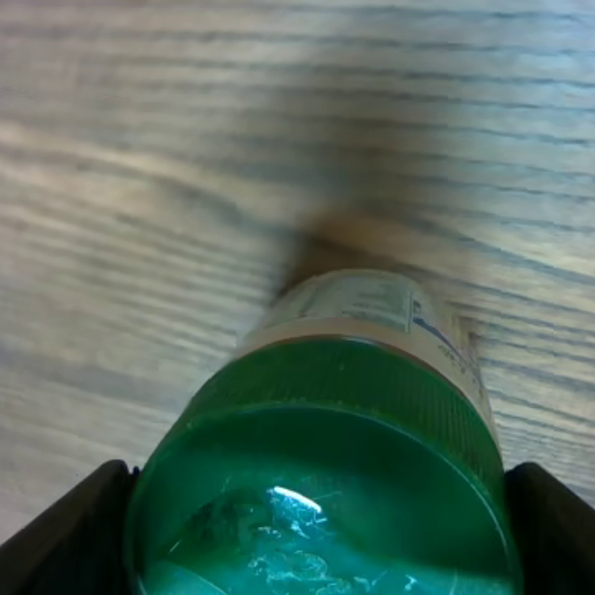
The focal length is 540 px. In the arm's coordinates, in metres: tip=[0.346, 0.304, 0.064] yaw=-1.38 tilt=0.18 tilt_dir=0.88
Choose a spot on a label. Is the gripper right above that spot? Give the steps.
Label: pixel (359, 306)
Going straight down, the gripper lands at: (336, 491)
Offset right in the picture ≈ 0.001 m
Offset up in the picture ≈ 0.025 m
Picture right, in the arm's axes = (cos(yaw), sin(yaw)) = (cos(-1.38), sin(-1.38)) = (0.190, -0.982)
Picture up, in the arm's axes = (-sin(yaw), cos(yaw)) = (0.982, 0.190)
Move = offset right · picture right + offset up · picture up = 0.001 · (0.190, -0.982) + 0.025 · (0.982, 0.190) = (0.025, 0.004) m
New position = tip + move = (0.346, 0.304) + (0.025, 0.004) = (0.371, 0.308) m
Distance to move = √(0.025² + 0.004²) = 0.025 m
Lined up (within 0.02 m)? 0.025 ≥ 0.02, so no
